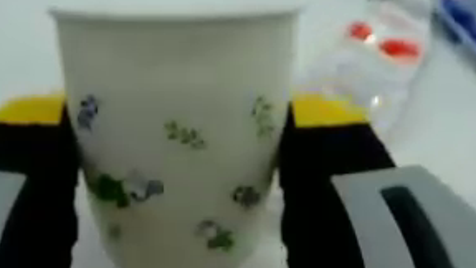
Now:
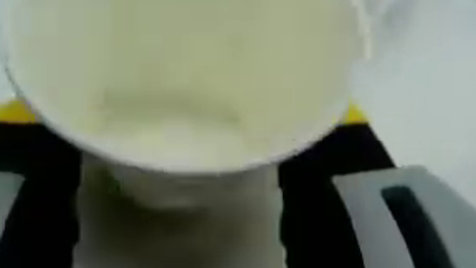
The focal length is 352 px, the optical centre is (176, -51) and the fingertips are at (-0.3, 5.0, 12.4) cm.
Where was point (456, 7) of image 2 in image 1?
[456, 97]
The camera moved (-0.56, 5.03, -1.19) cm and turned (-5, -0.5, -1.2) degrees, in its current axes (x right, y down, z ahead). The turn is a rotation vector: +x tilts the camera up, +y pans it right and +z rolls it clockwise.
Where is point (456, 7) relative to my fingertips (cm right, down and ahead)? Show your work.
Match in image 1: (456, 97)
Lens distortion: too large to triangulate
Depth ≈ 19.1 cm
Right of the camera ≈ 20.2 cm
Down from the camera ≈ 4.2 cm
Offset = (right, down, depth) - fingertips = (20.2, 4.2, 19.1) - (-0.3, 5.0, 12.4) = (20.5, -0.8, 6.7) cm
Is that point where the fingertips would close? no
